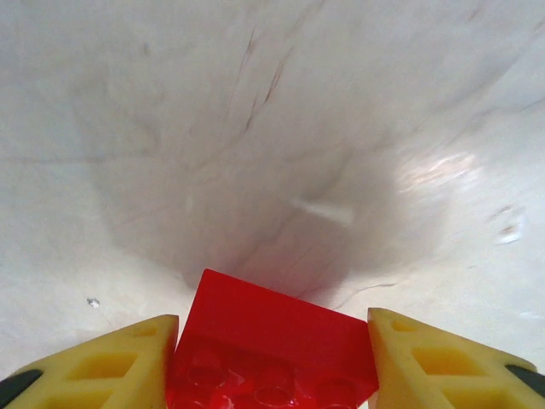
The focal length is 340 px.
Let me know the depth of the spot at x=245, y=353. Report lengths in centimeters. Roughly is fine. It's 7 cm away.
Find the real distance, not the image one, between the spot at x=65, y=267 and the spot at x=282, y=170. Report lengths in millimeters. approx 80 mm
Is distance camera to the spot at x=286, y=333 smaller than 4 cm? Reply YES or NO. NO
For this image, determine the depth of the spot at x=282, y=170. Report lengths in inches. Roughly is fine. I'd say 4 in.
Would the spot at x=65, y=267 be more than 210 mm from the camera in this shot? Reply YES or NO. NO
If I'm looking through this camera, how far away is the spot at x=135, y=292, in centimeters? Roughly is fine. The camera is 11 cm from the spot at x=135, y=292.
